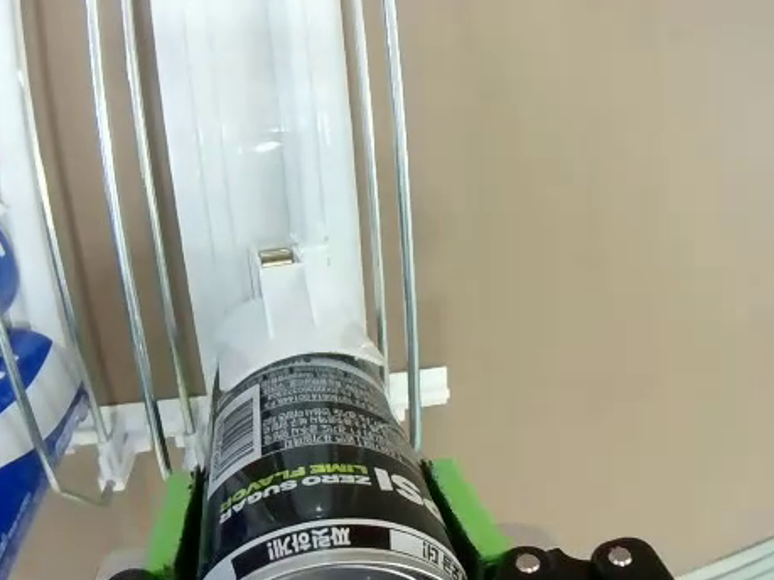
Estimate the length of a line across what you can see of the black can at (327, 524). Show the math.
True size ≈ 4.9 cm
Edge pixels: (201, 524), (446, 524)
Size in the image = 446 − 201 = 245 px
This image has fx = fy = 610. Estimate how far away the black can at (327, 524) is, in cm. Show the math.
Depth = focal length × true size ÷ size in the image = 610 × 4.9 ÷ 245 = 12.2 cm
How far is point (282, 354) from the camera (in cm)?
16.9
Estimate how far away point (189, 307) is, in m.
0.228
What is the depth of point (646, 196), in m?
0.229
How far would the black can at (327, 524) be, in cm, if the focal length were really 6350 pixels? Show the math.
Depth = focal length × true size ÷ size in the image = 6350 × 4.9 ÷ 245 = 127.0 cm
